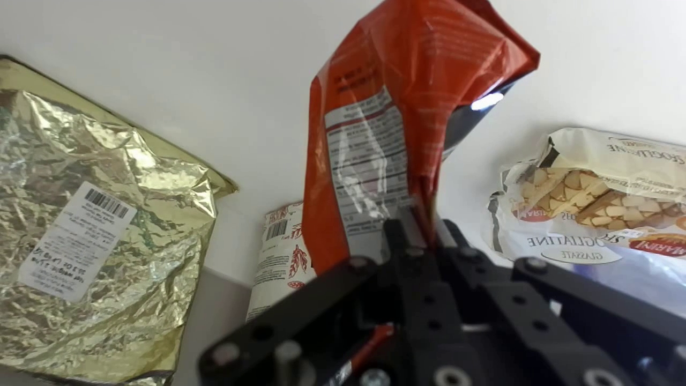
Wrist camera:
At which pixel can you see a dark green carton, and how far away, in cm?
I can't find the dark green carton in this picture.
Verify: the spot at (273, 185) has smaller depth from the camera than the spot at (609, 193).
Nope.
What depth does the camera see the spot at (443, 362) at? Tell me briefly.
Roughly 7.5 cm.
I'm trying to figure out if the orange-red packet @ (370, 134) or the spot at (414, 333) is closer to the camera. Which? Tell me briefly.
The spot at (414, 333) sits closer.
